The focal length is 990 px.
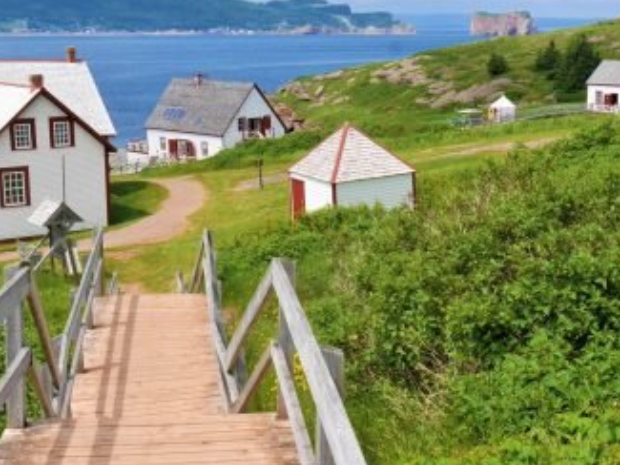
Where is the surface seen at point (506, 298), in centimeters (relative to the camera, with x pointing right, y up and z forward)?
(200, -67, 999)

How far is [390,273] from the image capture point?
12768 millimetres

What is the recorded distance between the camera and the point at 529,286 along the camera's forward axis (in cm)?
1009

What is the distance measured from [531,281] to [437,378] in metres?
1.58

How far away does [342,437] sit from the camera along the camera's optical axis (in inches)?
150

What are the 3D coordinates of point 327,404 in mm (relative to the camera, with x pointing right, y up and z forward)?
(74, -738, 4239)

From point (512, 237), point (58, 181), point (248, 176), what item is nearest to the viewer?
point (512, 237)

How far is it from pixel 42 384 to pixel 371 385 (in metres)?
3.45

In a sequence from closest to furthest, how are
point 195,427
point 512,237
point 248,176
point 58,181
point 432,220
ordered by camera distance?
1. point 195,427
2. point 512,237
3. point 432,220
4. point 58,181
5. point 248,176

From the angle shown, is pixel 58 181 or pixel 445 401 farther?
pixel 58 181

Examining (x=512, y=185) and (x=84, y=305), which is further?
(x=512, y=185)

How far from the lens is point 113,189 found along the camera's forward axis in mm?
49775

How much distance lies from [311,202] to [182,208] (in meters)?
13.3

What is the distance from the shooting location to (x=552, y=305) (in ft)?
31.9

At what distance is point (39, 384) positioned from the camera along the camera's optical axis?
800 cm

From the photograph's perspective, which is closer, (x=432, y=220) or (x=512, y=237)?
(x=512, y=237)

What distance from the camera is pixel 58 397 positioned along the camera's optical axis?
30.4ft

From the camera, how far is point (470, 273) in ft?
38.1

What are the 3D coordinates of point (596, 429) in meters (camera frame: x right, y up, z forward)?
(1.93, -1.33, 6.63)

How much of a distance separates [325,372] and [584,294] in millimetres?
5890

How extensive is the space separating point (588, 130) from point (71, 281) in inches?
556

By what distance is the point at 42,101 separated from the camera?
3934 cm

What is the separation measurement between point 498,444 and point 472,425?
112 centimetres
